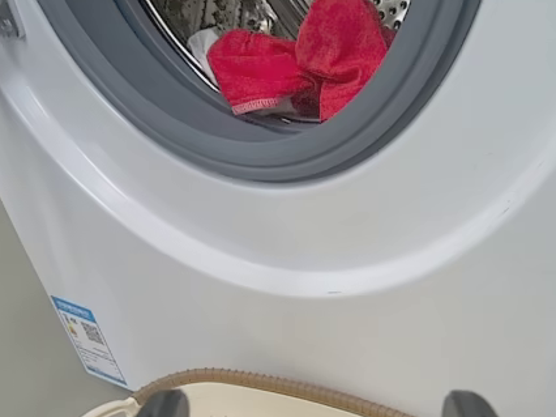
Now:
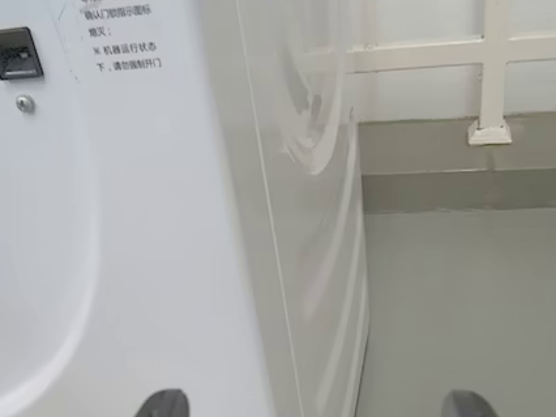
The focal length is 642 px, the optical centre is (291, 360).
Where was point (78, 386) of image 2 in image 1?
[481, 267]
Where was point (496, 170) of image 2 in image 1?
out of view
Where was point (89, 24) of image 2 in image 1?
out of view
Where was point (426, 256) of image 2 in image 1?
out of view
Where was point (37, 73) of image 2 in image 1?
out of view
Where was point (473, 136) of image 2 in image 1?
out of view
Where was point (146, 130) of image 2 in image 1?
out of view
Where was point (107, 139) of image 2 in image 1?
out of view
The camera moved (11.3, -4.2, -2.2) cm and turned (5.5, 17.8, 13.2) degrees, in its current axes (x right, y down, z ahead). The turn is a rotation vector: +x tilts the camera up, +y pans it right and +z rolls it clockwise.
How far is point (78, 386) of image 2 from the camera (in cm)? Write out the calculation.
In image 1: (481, 267)
Lens distortion: small
With the camera's turn undone = (481, 267) rotated by (-5.5, -17.8, -13.2) degrees = (259, 315)
Shift in x = 259 - 78 = 181 px
Pixels from centre = 259 - 291 = -32 px
Depth = (focal length * move right - pixels from centre * move ahead) / shift = (642 * 11.3 - (-32) * (-2.2)) / 181 = (7254.6 - 70.4) / 181 = 7184.2 / 181 = 39.7 cm
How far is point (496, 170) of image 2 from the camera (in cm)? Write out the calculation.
In image 1: out of view, so can't triangulate
Depth by eye: about 107.4 cm
